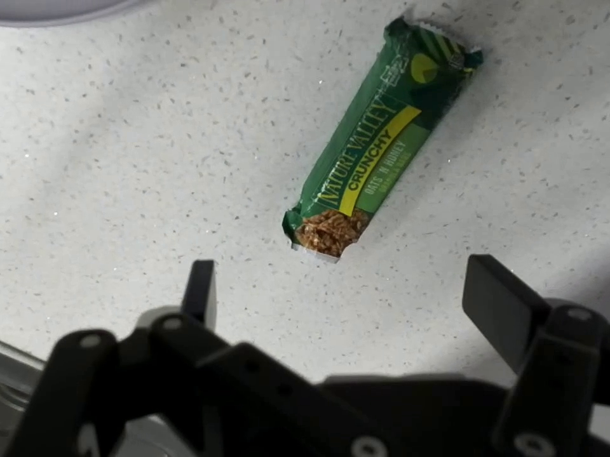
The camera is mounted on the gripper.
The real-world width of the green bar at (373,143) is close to 4 cm.
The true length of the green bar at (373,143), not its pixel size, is 13 cm.
